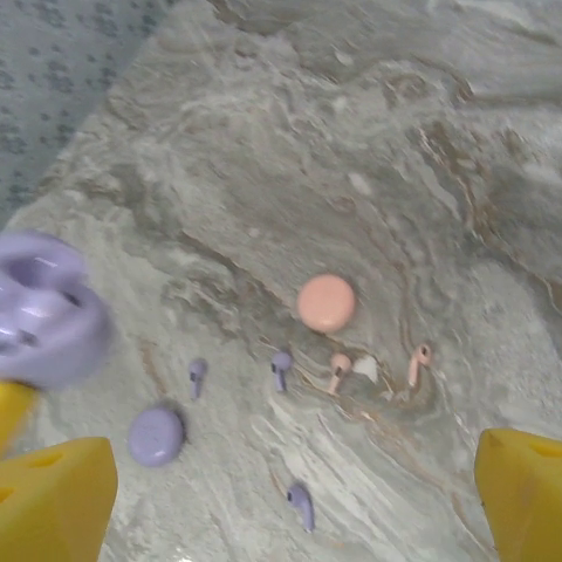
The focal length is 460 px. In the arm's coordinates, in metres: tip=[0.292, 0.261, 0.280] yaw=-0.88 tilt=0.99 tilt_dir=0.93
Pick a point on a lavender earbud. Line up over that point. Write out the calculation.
Lavender earbud: at (299, 507)
Spot straight below the gripper: (424, 506)
Error right in the image ~ -0.090 m
Error up in the image ~ 0.001 m
Image right, in the arm's axes = (cos(yaw), sin(yaw)) = (cos(-0.88), sin(-0.88)) = (0.637, -0.771)
Image up, in the arm's axes = (-sin(yaw), cos(yaw)) = (0.771, 0.637)
Move = error right * image right + error up * image up = -0.090 * (0.637, -0.771) + 0.001 * (0.771, 0.637) = (-0.057, 0.070) m
New position = tip + move = (0.292, 0.261) + (-0.057, 0.070) = (0.235, 0.331) m
Distance to move = sqrt((-0.057)**2 + 0.070**2) = 0.090 m
Already lined up (within 0.02 m)? 0.090 >= 0.02, so no
